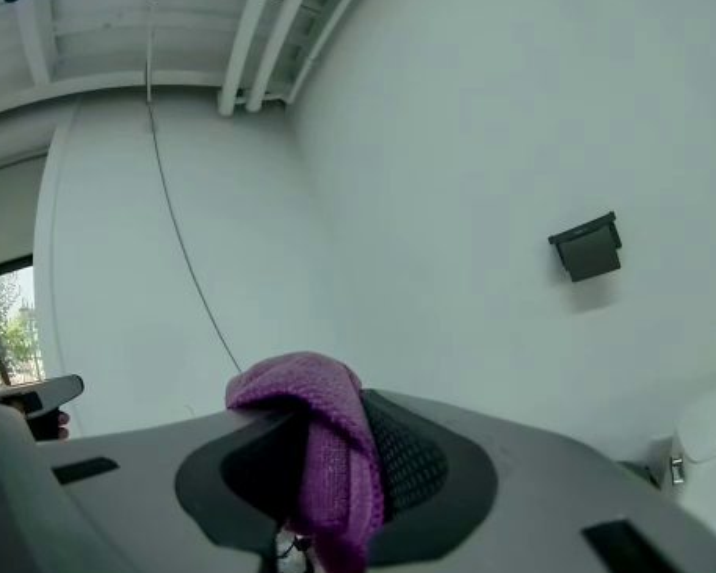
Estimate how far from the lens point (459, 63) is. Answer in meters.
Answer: approx. 0.629m
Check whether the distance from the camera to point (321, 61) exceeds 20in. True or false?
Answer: true
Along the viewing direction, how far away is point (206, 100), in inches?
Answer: approx. 46.0in
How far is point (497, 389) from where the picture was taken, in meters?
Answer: approx. 0.849m
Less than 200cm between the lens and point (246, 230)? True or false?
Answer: true
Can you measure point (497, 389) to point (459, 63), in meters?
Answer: approx. 1.243m
